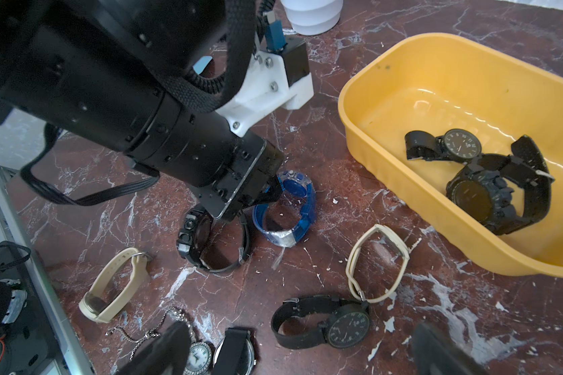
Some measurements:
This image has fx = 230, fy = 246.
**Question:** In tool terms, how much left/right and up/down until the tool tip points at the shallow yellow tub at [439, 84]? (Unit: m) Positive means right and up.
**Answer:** [0.174, 0.085]

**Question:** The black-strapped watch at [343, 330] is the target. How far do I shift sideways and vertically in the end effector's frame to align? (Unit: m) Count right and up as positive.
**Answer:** [0.037, -0.088]

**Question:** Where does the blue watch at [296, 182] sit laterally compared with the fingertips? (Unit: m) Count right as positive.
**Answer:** -0.005

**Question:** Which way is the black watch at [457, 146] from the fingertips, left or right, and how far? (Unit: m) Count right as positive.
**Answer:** 0.173

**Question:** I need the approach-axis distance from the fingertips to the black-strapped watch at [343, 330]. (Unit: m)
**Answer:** 0.064

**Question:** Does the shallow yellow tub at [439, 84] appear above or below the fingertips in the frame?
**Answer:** above

